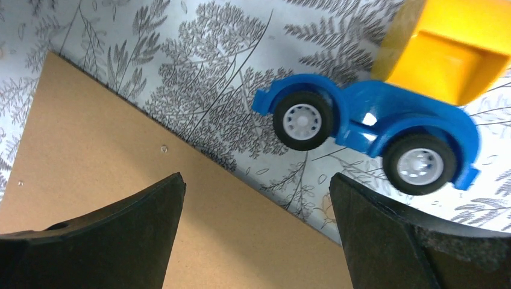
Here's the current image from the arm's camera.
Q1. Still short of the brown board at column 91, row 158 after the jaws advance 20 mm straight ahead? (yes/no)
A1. Yes

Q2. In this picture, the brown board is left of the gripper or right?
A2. left

